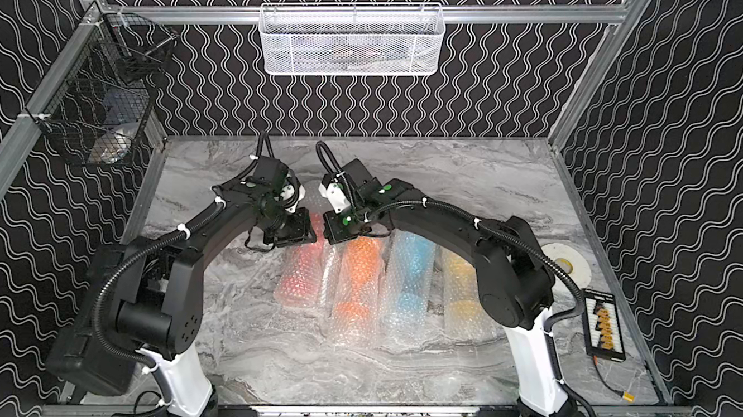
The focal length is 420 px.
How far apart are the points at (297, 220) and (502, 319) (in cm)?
42.1
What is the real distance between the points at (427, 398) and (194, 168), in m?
0.813
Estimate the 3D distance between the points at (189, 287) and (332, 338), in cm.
45.7
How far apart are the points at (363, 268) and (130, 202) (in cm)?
68.1
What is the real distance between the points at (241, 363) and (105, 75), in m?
0.744
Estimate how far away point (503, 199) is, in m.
1.100
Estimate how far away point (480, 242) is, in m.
0.561
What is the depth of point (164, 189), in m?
1.128
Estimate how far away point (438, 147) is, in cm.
121.6
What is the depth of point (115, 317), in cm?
49.6
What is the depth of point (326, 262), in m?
0.916
